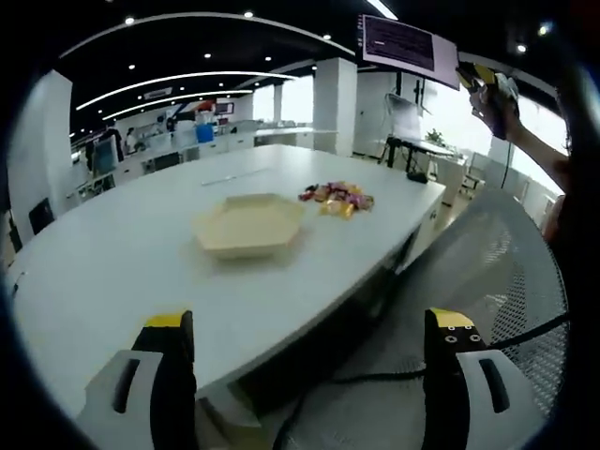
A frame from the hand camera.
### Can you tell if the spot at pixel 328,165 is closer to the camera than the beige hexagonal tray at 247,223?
Nope.

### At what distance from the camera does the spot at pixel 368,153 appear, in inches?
185.9 inches.

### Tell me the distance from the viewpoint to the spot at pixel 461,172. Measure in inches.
77.6 inches.

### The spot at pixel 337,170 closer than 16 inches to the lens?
Nope.

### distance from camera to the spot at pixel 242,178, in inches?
25.2 inches.

